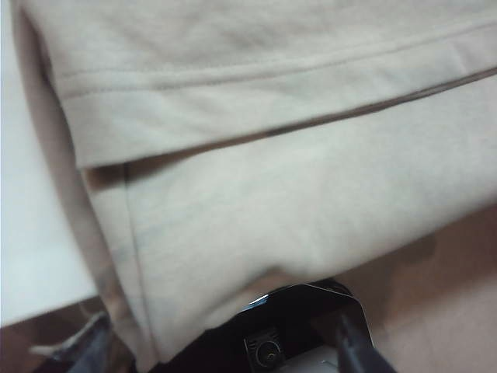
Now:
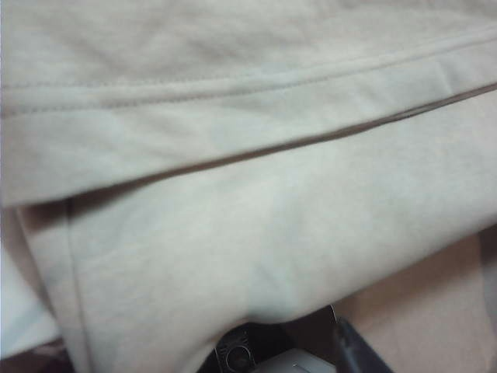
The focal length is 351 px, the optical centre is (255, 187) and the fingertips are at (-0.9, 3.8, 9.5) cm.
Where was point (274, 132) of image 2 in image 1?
[297, 111]
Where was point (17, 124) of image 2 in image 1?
[90, 101]
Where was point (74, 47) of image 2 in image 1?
[131, 38]
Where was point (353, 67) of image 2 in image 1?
[370, 50]
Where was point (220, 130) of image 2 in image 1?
[250, 109]
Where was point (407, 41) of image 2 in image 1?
[421, 26]
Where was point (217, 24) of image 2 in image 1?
[246, 16]
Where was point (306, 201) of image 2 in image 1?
[328, 173]
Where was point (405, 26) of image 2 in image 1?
[419, 12]
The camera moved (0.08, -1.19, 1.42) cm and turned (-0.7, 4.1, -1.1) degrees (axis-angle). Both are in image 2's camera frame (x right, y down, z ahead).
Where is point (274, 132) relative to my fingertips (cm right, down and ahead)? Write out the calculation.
Same point in image 1: (297, 111)
Lens distortion: small
Without the rotation = (297, 111) rotated by (0.7, -4.1, 1.1) degrees = (273, 108)
Parallax in y = 108 - 132 = -24 px
Pixels from centre = 108 - 187 = -79 px
Depth = (focal length · move down - pixels from centre · move ahead) / parallax = (351 · (-1.19) - (-79) · 1.42) / (-24) = (-417.69 - (-112.18)) / (-24) = -305.51 / (-24) = 12.7 cm
Right of the camera = (x - centre x) · depth / focal length = (274 - 255) · 12.7 / 351 = 0.7 cm
Down from the camera = (y - centre y) · depth / focal length = (132 - 187) · 12.7 / 351 = -2.0 cm
From the fingertips = (right, down, depth) - fingertips = (0.7, -2.0, 12.7) - (-0.9, 3.8, 9.5) = (1.6, -5.8, 3.2) cm
Would closing now pinch that exact spot? no
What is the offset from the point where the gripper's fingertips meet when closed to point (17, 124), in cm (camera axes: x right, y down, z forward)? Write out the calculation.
Same point in image 1: (90, 101)
Lens distortion: small
Without the rotation = (90, 101) rotated by (0.7, -4.1, 1.1) degrees = (59, 90)
Parallax in x = 59 - 17 = 42 px
Pixels from centre = 59 - 255 = -196 px
Depth = (focal length · move right - pixels from centre · move ahead) / parallax = (351 · 0.08 - (-196) · 1.42) / 42 = (28.08 - (-278.32)) / 42 = 306.4 / 42 = 7.3 cm
Right of the camera = (x - centre x) · depth / focal length = (17 - 255) · 7.3 / 351 = -4.9 cm
Down from the camera = (y - centre y) · depth / focal length = (124 - 187) · 7.3 / 351 = -1.3 cm
From the fingertips = (right, down, depth) - fingertips = (-4.9, -1.3, 7.3) - (-0.9, 3.8, 9.5) = (-4.0, -5.1, -2.2) cm
Would closing now pinch that exact spot? no
